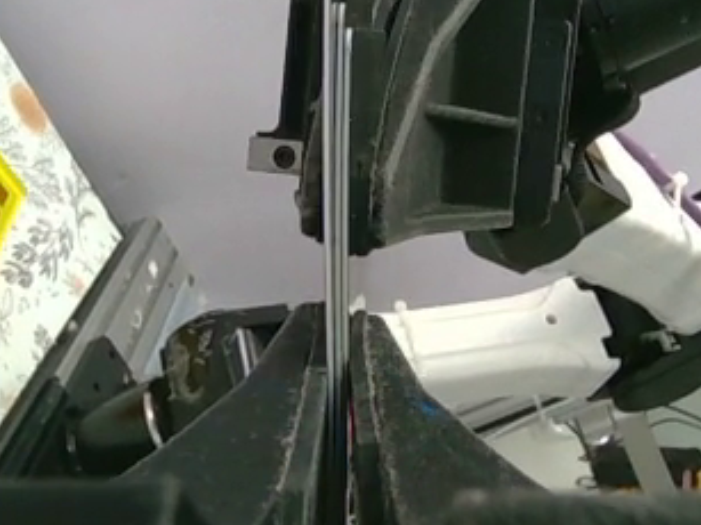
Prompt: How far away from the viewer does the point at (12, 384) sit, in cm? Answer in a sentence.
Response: Measured from the camera, the point at (12, 384) is 50.4 cm away.

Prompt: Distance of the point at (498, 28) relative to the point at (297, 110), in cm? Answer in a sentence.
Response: The straight-line distance between the point at (297, 110) and the point at (498, 28) is 5.8 cm.

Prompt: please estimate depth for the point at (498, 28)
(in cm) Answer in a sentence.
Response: The distance between the lens and the point at (498, 28) is 20.5 cm.

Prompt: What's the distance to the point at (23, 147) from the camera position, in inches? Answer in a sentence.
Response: The distance between the lens and the point at (23, 147) is 24.5 in.

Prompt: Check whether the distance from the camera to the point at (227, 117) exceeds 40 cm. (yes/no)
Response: Yes.

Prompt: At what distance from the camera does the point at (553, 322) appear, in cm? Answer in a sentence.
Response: The range from the camera to the point at (553, 322) is 53.5 cm.

